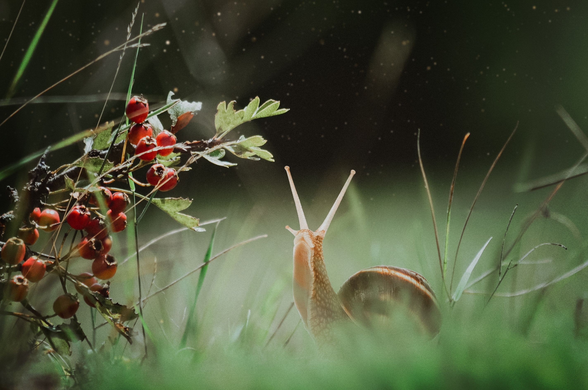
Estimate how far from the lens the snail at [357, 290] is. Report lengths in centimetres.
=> ~12.6 centimeters.
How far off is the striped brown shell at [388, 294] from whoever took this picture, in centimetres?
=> ~12.2 centimeters.
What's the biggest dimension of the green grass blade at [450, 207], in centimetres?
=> ~3.5 centimeters.
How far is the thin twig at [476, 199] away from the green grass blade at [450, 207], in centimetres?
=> ~0.6 centimeters.
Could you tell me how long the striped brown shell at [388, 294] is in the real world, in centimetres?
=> ~2.2 centimeters.
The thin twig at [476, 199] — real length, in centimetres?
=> ~4.0 centimeters.
